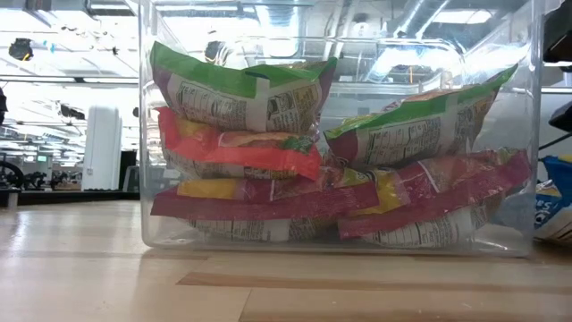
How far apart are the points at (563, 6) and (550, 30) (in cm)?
1.8
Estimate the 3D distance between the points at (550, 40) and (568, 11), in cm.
2.4
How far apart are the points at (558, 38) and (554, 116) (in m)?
0.096
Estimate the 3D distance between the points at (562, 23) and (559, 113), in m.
0.096
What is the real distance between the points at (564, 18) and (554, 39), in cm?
1.5
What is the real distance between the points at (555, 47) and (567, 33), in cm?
2.1
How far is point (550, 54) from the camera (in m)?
0.224
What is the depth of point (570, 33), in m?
0.201
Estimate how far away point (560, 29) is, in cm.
21.1
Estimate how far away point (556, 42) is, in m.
0.214
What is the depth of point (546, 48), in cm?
22.7
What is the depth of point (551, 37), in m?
0.222
